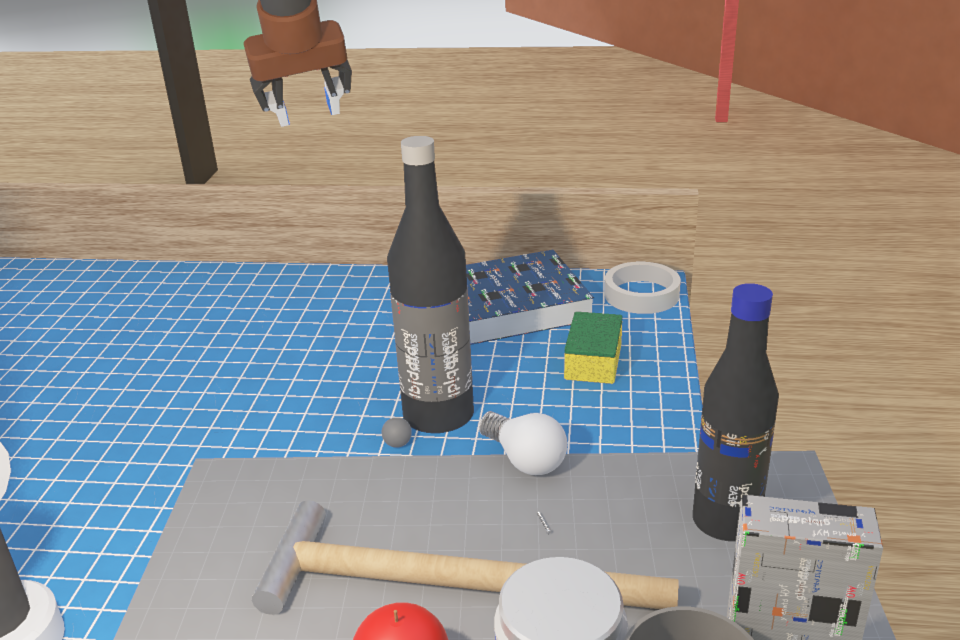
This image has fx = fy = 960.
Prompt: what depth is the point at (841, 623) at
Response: roughly 619 millimetres

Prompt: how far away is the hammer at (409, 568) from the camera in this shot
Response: roughly 795 millimetres

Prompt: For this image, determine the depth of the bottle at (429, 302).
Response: roughly 910 millimetres

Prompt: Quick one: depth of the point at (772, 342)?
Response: roughly 2486 millimetres

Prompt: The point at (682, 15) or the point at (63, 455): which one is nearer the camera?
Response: the point at (63, 455)

